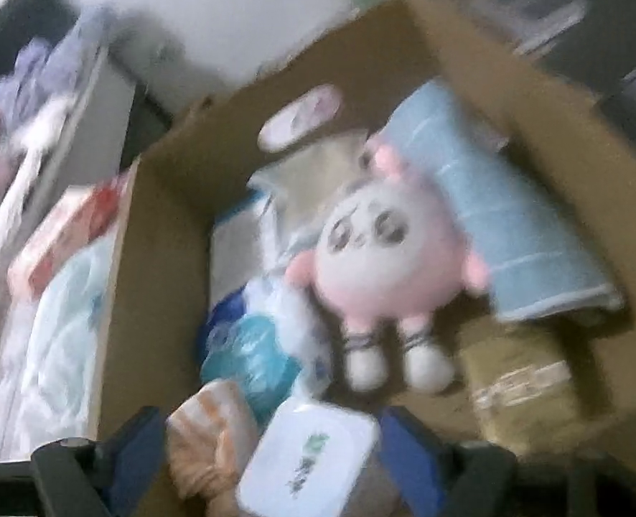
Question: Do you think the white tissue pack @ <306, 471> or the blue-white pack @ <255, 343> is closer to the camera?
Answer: the white tissue pack

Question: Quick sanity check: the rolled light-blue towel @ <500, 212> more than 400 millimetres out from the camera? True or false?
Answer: false

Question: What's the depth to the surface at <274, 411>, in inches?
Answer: ~11.8 inches

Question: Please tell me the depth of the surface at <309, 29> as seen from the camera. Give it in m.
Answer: ~2.020 metres

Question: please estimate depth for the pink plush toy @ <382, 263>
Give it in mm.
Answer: ~299 millimetres

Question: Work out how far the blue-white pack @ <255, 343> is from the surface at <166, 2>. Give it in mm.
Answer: ~1918 millimetres

